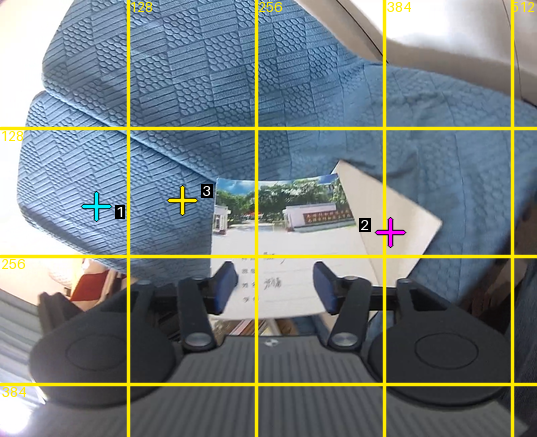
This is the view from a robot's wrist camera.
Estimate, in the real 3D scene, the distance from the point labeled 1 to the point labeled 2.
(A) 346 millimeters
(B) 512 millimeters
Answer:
(B)
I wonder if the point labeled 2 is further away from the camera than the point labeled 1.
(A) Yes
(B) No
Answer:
(B)
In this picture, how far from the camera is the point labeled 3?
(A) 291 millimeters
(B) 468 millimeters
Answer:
(B)
